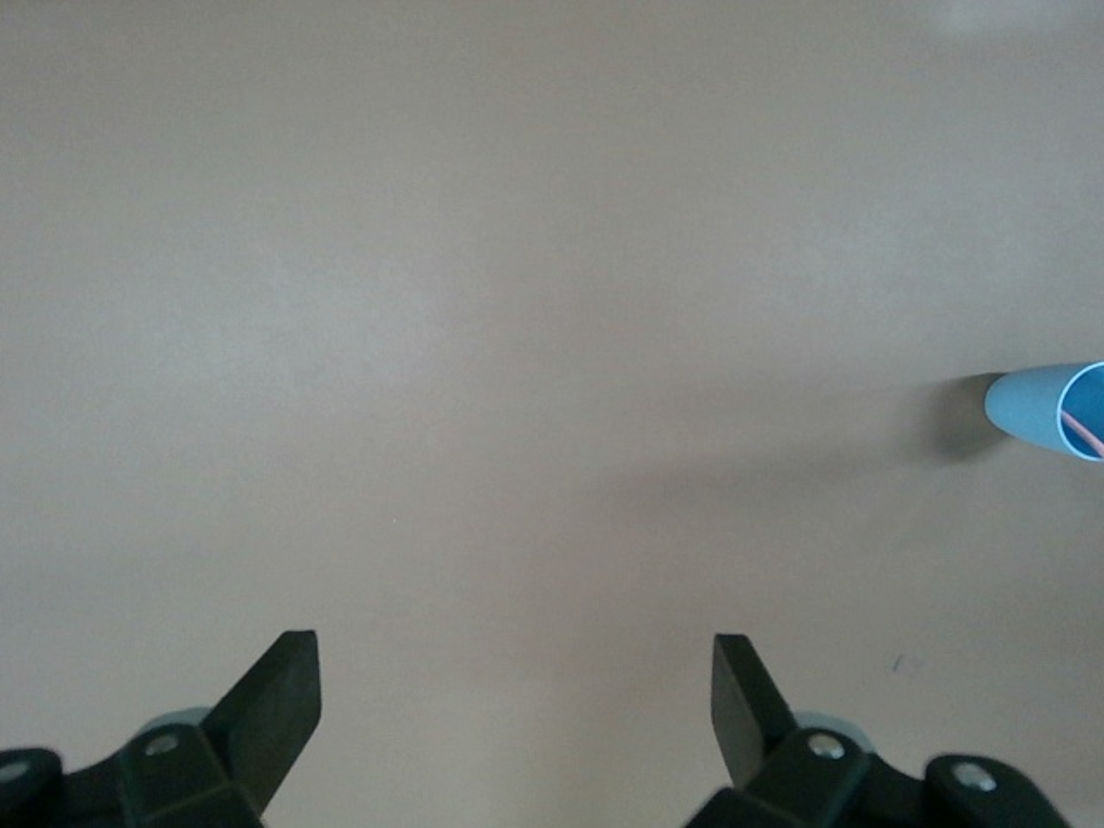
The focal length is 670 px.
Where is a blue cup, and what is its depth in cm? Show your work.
Pixel: (1037, 407)
Opposite edges: (1043, 366), (1043, 447)
Apparent span = 447 - 366 = 81 px
Physical span ≈ 7.0 cm
Distance from the camera = focal length · physical span / apparent span = 670 · 7.0 / 81 = 57.9 cm
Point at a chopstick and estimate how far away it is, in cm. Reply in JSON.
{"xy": [1077, 426], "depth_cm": 54.7}
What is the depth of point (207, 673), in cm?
62.5
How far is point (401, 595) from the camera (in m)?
0.621
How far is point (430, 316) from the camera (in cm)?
59.4
